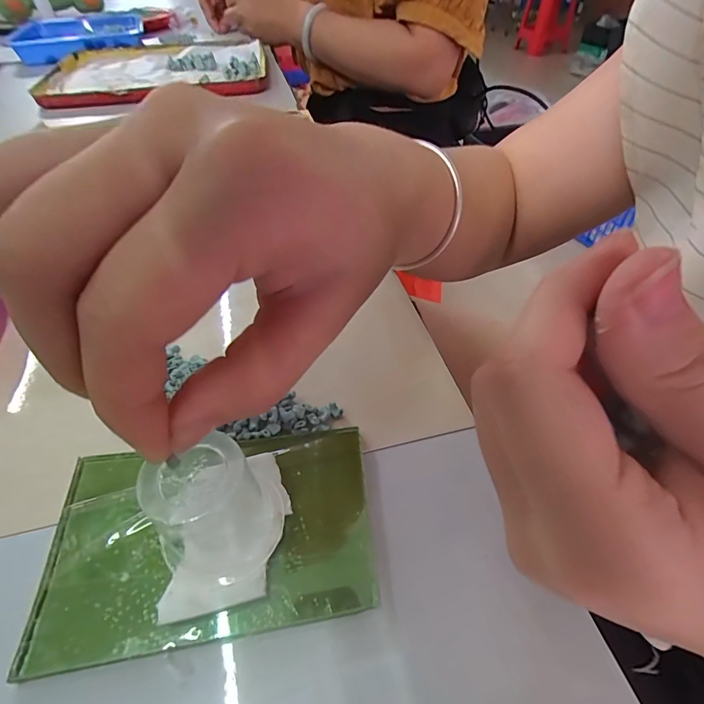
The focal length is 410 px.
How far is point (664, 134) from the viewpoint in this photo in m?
0.208

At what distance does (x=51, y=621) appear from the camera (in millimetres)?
114

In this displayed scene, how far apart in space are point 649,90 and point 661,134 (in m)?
0.021

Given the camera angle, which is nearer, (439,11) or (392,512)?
(392,512)

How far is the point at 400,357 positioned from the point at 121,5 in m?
1.541

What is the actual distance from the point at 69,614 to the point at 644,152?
30.9 cm

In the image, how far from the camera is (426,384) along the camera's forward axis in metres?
0.172

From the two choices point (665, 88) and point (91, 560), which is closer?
point (91, 560)

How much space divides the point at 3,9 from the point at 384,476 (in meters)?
1.191

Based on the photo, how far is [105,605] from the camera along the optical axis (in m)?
0.117

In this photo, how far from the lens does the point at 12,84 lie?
0.526 m

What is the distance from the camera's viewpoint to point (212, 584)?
0.386 feet

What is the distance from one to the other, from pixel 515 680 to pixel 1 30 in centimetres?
121.3

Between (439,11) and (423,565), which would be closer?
(423,565)

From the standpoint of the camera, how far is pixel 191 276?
8.1cm

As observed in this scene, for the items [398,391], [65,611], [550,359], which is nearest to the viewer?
[550,359]

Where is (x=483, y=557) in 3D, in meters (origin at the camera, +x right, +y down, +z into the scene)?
(0.044, 0.069, 0.130)

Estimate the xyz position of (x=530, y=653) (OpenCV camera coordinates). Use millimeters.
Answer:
(51, 87, 109)

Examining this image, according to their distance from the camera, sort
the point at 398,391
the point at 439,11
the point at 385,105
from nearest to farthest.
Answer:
the point at 398,391
the point at 439,11
the point at 385,105

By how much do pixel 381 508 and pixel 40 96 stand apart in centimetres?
54.0

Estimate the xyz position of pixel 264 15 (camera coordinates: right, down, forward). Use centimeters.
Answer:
(-12.7, -48.2, 63.7)

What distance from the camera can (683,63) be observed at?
0.628ft

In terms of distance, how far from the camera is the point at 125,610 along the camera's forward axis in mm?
116
